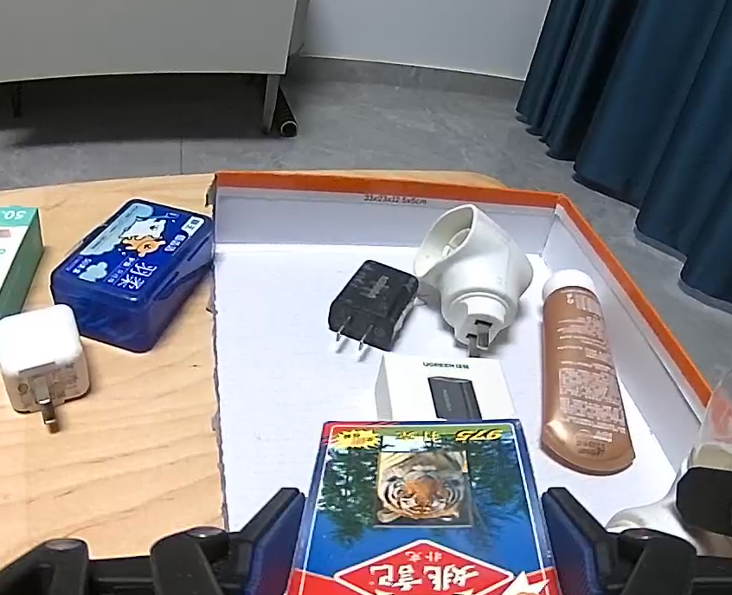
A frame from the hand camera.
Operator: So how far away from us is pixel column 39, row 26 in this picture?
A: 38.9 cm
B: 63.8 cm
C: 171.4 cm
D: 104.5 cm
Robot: D: 104.5 cm
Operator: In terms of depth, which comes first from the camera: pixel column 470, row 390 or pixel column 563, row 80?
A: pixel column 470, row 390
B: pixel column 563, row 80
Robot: A: pixel column 470, row 390
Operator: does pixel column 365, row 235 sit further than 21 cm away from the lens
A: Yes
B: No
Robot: A: Yes
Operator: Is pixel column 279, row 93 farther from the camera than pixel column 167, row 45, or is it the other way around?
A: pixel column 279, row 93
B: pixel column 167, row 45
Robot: A: pixel column 279, row 93
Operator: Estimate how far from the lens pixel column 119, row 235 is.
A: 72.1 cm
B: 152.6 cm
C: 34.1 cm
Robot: C: 34.1 cm
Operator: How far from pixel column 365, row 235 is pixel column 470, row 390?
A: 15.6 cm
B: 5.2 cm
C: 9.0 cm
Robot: A: 15.6 cm
